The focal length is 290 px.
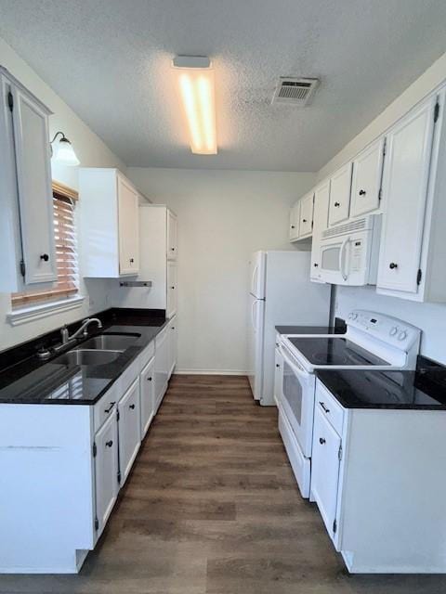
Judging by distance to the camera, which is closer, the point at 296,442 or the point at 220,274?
the point at 296,442

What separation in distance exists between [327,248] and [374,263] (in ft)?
2.26

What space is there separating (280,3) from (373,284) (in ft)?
4.92

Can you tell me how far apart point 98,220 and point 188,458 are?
83.2 inches

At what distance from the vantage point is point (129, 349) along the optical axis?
6.75ft

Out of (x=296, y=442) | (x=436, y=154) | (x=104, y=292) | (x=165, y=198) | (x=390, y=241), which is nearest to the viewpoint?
(x=436, y=154)

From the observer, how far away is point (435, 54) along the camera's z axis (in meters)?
1.60

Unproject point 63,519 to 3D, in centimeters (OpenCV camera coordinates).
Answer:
(-76, 106, 136)

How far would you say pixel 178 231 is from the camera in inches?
149

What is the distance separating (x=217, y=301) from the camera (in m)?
3.88

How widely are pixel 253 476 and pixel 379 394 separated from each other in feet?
3.93

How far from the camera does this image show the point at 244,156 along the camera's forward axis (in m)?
3.20

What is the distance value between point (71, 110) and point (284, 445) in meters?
3.23

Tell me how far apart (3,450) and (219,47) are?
2.33m

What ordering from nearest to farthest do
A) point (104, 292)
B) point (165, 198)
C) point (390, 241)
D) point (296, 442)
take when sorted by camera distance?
point (390, 241) → point (296, 442) → point (104, 292) → point (165, 198)

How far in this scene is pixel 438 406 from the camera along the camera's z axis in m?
1.32

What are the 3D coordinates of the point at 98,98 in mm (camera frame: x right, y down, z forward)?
(-924, -1477, 2133)

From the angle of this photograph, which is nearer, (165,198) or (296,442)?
(296,442)

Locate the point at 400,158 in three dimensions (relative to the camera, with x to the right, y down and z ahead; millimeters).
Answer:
(912, -712, 1469)

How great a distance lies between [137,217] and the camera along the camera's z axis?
9.87 feet

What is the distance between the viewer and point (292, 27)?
146cm

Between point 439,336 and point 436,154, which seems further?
point 439,336

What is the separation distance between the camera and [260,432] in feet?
8.64
